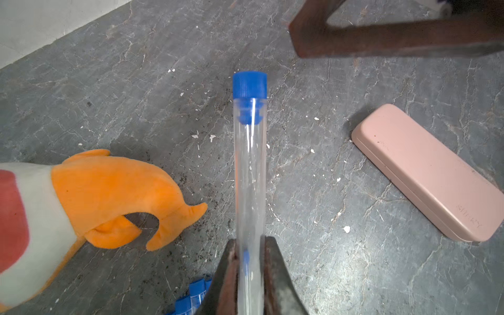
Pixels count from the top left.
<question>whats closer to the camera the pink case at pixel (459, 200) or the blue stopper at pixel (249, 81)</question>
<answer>the blue stopper</answer>
